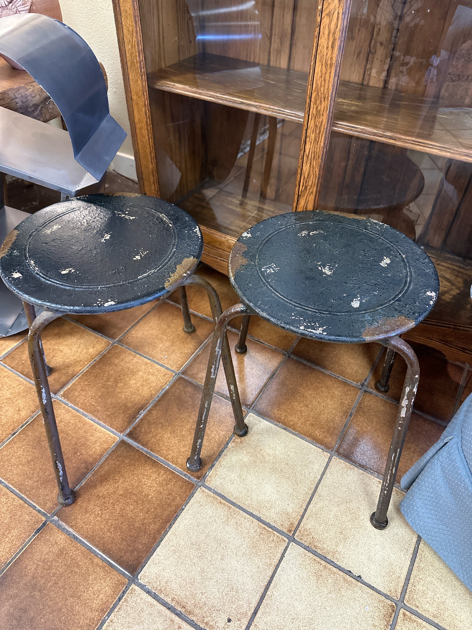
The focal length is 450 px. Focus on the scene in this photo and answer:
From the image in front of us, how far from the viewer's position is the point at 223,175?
154 cm

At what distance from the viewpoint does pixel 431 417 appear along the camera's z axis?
1.38m

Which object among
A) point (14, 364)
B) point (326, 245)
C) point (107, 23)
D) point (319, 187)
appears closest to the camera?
point (326, 245)

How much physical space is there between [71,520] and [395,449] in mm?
798

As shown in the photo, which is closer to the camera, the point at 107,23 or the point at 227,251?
the point at 227,251

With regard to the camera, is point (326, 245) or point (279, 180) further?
point (279, 180)

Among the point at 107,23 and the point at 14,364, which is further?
the point at 107,23

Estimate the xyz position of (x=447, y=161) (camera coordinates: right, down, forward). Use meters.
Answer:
(0.53, -0.38, 1.13)

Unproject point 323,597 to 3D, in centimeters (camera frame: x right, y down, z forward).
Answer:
(20, 63, 100)

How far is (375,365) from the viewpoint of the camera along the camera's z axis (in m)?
1.52

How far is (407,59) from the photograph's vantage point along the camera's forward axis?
1116mm

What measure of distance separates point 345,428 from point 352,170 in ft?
2.43

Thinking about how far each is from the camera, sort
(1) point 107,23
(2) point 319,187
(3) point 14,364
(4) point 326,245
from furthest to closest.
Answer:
1. (1) point 107,23
2. (3) point 14,364
3. (2) point 319,187
4. (4) point 326,245

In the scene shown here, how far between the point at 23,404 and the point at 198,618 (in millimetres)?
794

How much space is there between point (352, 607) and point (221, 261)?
1.08 meters

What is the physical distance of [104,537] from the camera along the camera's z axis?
1089mm

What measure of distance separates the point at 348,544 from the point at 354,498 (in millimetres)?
123

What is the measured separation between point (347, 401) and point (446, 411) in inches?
11.9

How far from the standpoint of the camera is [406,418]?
2.99ft

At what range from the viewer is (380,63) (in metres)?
1.14

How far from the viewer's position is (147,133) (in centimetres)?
144

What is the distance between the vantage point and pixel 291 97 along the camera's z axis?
1.20 m

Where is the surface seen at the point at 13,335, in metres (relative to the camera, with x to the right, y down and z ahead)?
(-0.78, 0.07, 1.59)
